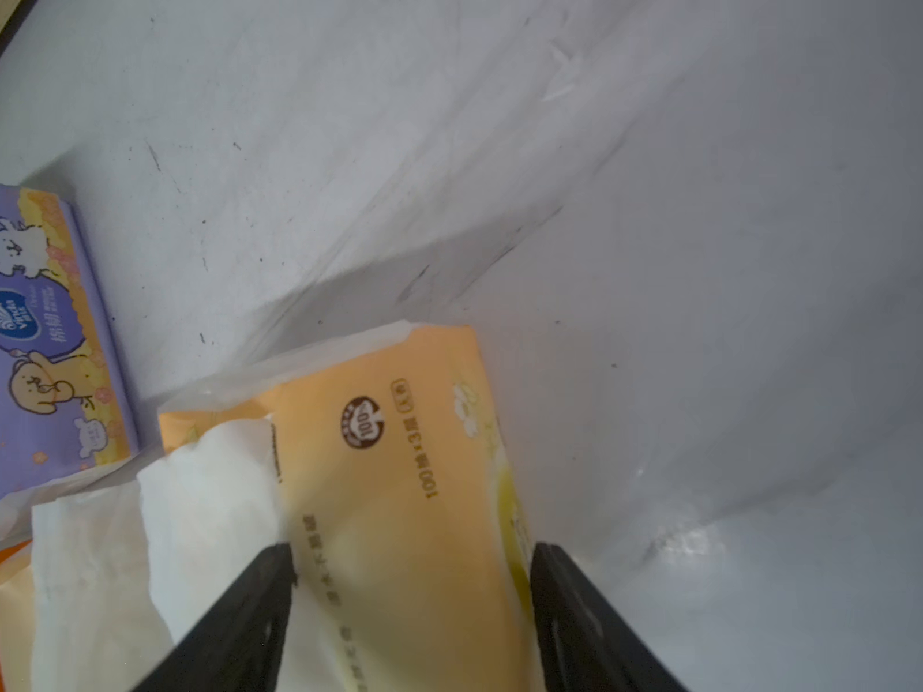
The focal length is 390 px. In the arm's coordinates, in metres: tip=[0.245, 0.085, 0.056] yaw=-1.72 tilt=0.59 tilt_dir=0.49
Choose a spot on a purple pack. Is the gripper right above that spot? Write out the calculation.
Purple pack: pixel (1, 407)
Where the gripper would land: (416, 567)
Offset right in the picture ≈ -0.175 m
Offset up in the picture ≈ 0.027 m
Picture right, in the arm's axes = (cos(yaw), sin(yaw)) = (cos(-1.72), sin(-1.72)) = (-0.149, -0.989)
Picture up, in the arm's axes = (-sin(yaw), cos(yaw)) = (0.989, -0.149)
Move = offset right × picture right + offset up × picture up = -0.175 × (-0.149, -0.989) + 0.027 × (0.989, -0.149) = (0.053, 0.169) m
New position = tip + move = (0.245, 0.085) + (0.053, 0.169) = (0.298, 0.254) m
Length of the move = √(0.053² + 0.169²) = 0.177 m
Lined up (within 0.02 m)? 0.177 ≥ 0.02, so no
